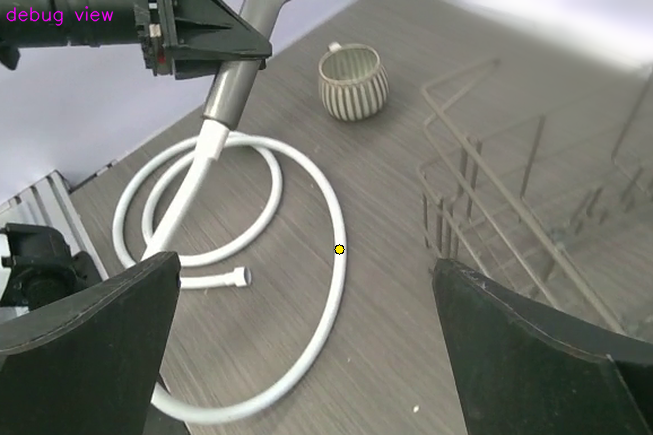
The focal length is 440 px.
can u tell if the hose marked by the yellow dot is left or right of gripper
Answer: right
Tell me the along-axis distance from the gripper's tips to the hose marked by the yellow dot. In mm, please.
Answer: 222 millimetres
